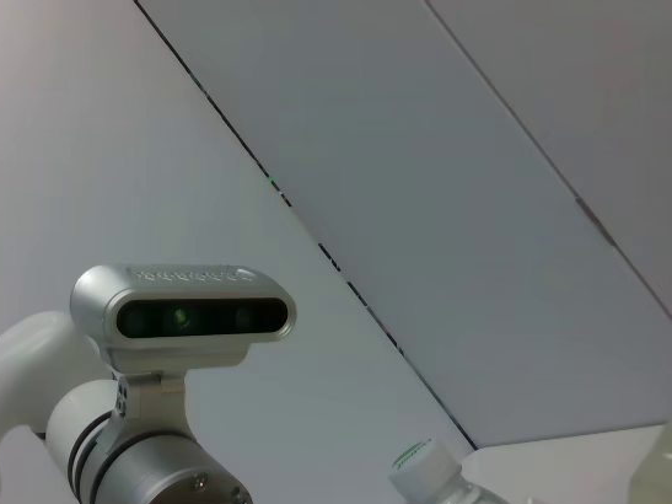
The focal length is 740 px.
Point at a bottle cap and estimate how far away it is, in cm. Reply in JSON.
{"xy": [424, 467], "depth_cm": 36.1}
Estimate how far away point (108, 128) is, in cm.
92.3
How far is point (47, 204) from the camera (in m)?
0.88
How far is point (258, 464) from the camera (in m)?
0.88
